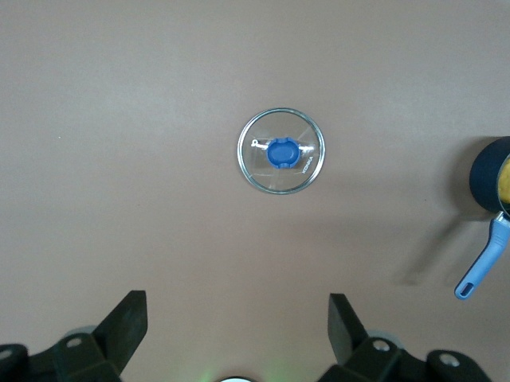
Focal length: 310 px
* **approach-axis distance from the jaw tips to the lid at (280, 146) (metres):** 0.410
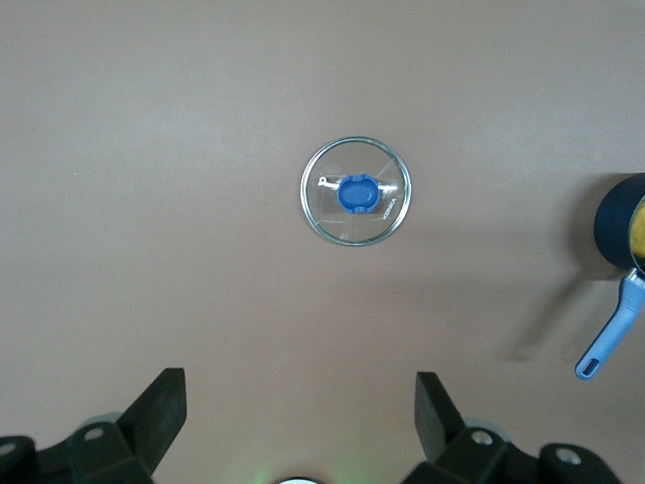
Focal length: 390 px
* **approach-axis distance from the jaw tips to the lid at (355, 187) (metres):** 0.410
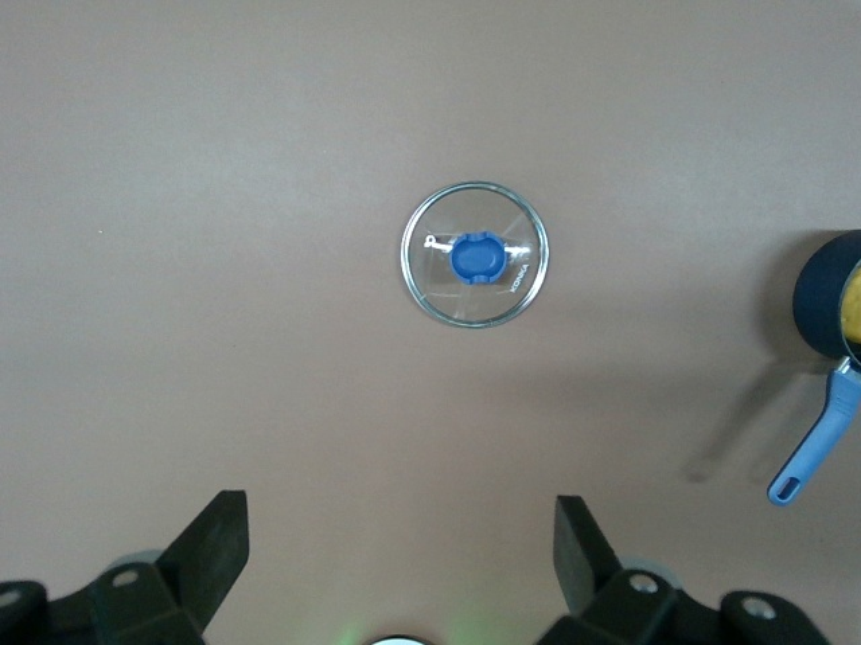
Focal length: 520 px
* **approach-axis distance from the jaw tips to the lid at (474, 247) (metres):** 0.410
